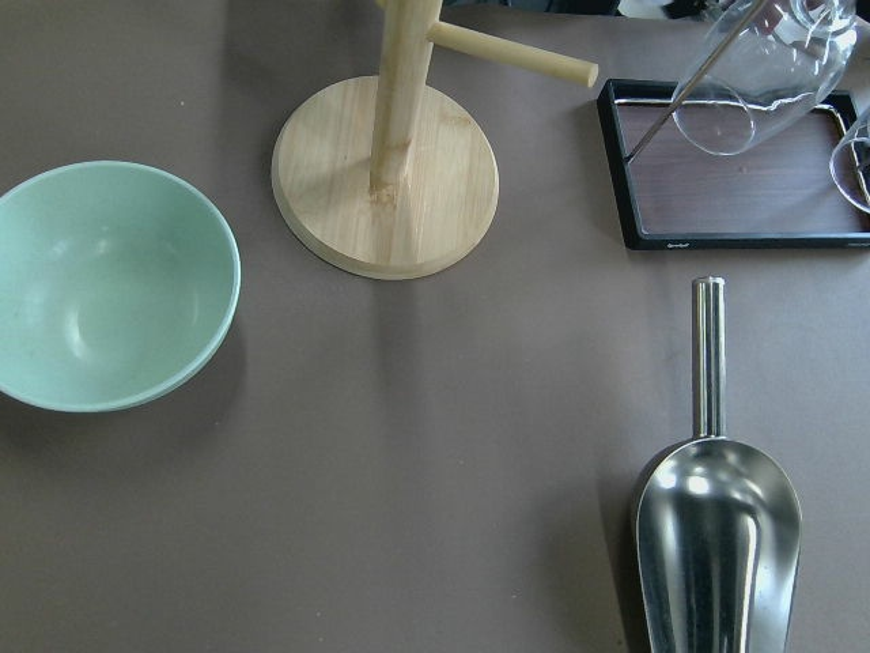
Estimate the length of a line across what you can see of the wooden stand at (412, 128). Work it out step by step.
Actual size: about 12.8 cm
Endpoints: (345, 80), (497, 189)
Apparent size = sqrt((497 - 345)^2 + (189 - 80)^2) = 187 px
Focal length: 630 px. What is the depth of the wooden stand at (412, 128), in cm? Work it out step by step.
Distance = focal length * actual size / apparent size = 630 * 12.8 / 187 = 43.1 cm
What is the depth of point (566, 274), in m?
0.419
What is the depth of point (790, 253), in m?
0.456
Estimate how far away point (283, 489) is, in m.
0.344
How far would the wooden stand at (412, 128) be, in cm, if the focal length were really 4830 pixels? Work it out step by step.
Distance = focal length * actual size / apparent size = 4830 * 12.8 / 187 = 330.6 cm
